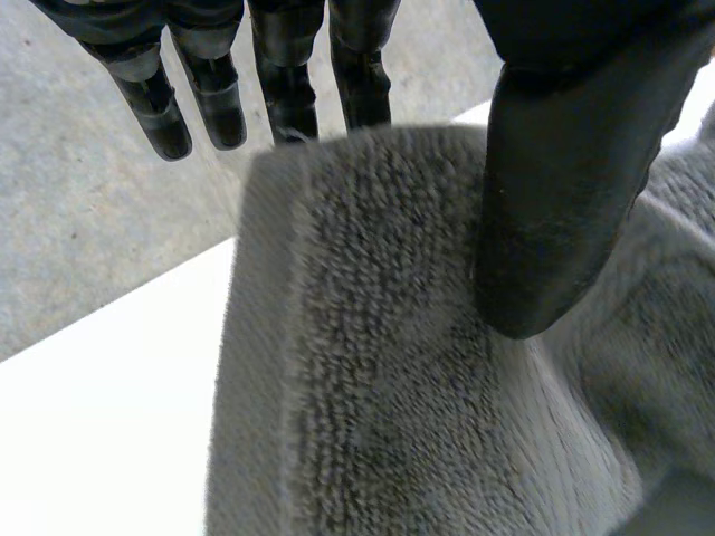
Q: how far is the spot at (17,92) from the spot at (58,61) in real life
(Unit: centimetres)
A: About 6.0 centimetres.
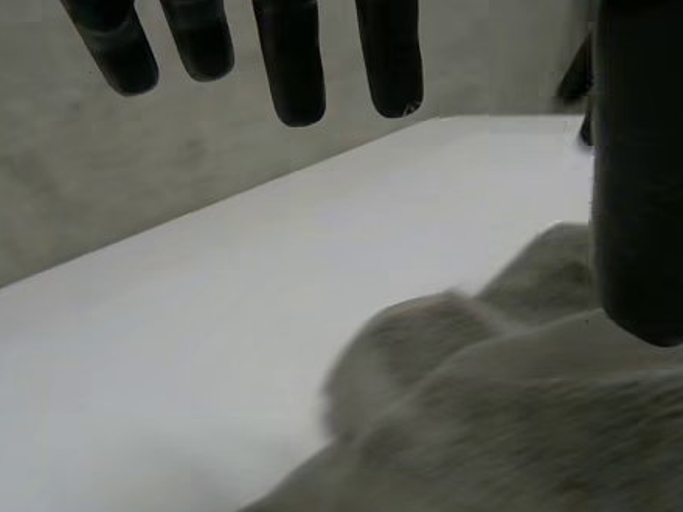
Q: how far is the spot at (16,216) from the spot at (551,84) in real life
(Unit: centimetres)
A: About 104.3 centimetres.
